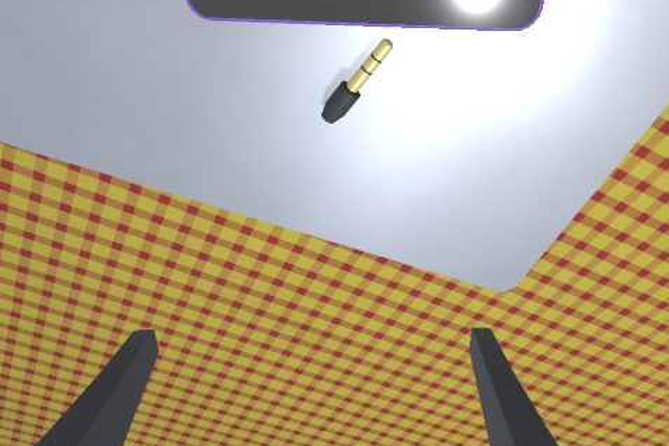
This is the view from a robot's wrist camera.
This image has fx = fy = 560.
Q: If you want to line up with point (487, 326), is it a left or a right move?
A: Right
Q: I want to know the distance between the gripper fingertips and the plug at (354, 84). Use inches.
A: 6.9 in
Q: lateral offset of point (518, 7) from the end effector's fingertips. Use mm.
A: 79 mm to the right
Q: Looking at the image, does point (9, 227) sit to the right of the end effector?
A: Nope
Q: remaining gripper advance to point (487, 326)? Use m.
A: 0.222 m
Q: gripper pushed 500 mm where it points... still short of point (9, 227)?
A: Nope
